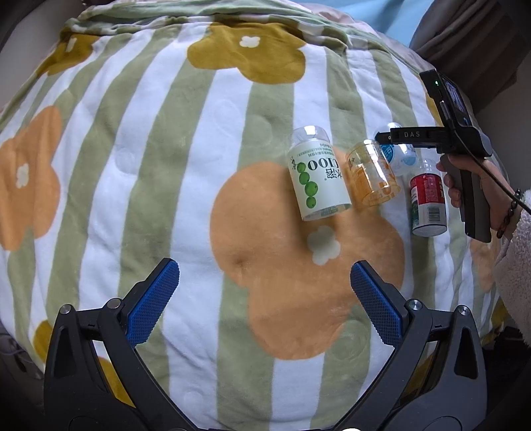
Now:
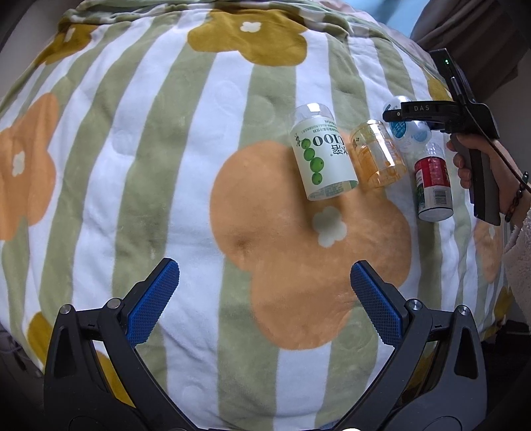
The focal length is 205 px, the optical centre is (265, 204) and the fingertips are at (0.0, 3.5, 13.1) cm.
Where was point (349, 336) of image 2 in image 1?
[342, 347]
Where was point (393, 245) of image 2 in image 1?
[386, 261]
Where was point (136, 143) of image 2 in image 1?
[138, 162]
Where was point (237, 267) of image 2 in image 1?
[235, 283]
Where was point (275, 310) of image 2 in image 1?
[271, 323]
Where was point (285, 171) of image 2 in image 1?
[282, 191]
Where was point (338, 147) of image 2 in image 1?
[332, 170]
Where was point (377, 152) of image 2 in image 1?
[372, 172]
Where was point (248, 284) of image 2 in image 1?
[245, 300]
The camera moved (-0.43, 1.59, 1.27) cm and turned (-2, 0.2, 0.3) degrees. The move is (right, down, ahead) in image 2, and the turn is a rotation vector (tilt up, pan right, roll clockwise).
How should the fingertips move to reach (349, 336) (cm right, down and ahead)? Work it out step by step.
Match in image 1: (342, 347)
Lens distortion: too large to triangulate
Depth by eye ≈ 20.7 cm
Right of the camera ≈ 10.8 cm
Down from the camera ≈ 16.9 cm
From the fingertips = (right, down, depth) − fingertips = (10.8, 16.9, 20.7) − (0.0, 3.5, 13.1) = (10.8, 13.4, 7.6) cm
Between the fingers? no
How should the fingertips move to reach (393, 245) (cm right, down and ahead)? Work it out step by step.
Match in image 1: (386, 261)
Lens distortion: too large to triangulate
Depth by eye ≈ 24.7 cm
Right of the camera ≈ 18.3 cm
Down from the camera ≈ 5.8 cm
From the fingertips = (right, down, depth) − fingertips = (18.3, 5.8, 24.7) − (0.0, 3.5, 13.1) = (18.3, 2.3, 11.6) cm
Between the fingers? no
